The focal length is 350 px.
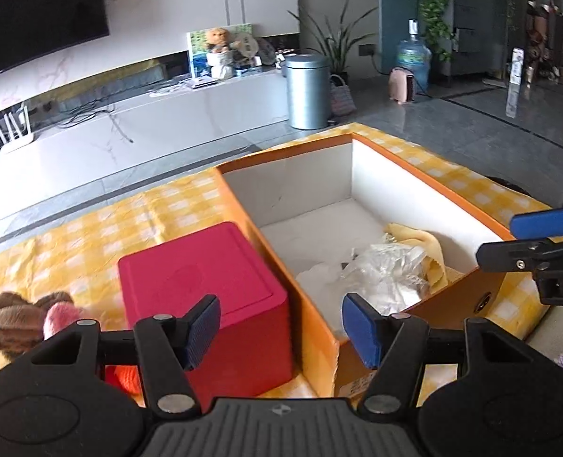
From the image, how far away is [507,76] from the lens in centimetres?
298.5

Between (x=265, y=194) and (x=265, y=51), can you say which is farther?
(x=265, y=51)

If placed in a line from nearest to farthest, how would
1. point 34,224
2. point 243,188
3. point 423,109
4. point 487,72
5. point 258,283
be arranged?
point 258,283 → point 243,188 → point 34,224 → point 423,109 → point 487,72

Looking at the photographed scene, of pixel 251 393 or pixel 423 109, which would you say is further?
pixel 423 109

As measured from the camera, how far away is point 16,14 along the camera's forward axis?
1050 mm

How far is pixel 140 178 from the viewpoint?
1557 millimetres

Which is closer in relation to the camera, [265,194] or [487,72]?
[265,194]

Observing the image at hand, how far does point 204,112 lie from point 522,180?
1.613m

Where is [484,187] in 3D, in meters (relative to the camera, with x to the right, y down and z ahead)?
(0.362, -0.072, 0.553)

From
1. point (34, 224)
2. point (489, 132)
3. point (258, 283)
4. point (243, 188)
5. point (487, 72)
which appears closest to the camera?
point (258, 283)

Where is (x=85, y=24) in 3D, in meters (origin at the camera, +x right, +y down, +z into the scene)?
(-0.939, -0.967, 1.278)

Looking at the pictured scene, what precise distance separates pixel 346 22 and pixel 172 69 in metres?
1.265

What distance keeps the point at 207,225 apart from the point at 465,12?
2995mm

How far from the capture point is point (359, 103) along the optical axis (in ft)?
7.224

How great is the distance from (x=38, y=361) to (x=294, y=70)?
6.071 ft

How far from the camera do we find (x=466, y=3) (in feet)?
7.229

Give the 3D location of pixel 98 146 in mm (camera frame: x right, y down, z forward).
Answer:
(-886, -391, 1508)

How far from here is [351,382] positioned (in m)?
0.254

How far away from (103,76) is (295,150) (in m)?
1.626

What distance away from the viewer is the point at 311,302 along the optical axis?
0.241 meters

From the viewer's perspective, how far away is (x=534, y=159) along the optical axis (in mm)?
1525

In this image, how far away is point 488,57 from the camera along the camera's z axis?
268.5 centimetres

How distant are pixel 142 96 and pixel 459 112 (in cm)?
197.5
